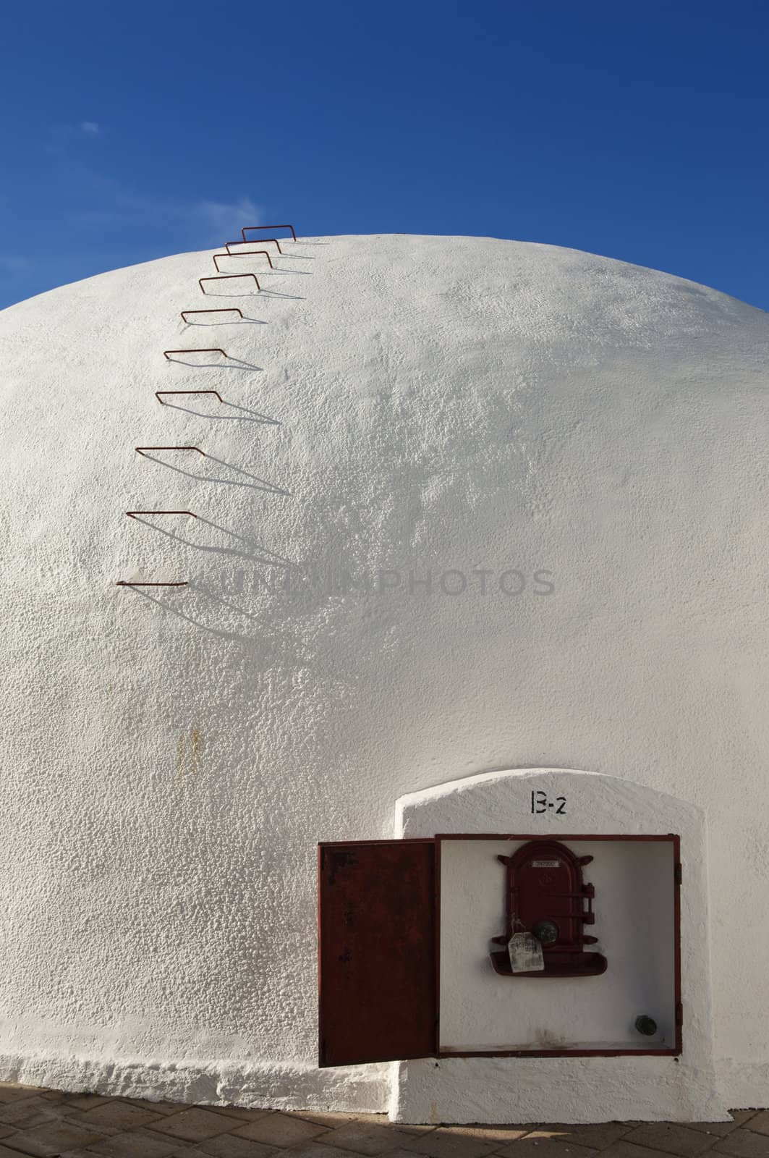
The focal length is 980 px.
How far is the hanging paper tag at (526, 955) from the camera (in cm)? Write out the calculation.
Endpoints: (526, 932), (526, 973)
Actual size ≈ 20.2 cm
Apparent size = 973 − 932 = 41 px
Depth = focal length × actual size ÷ apparent size = 980 × 20.2 ÷ 41 = 482.8 cm
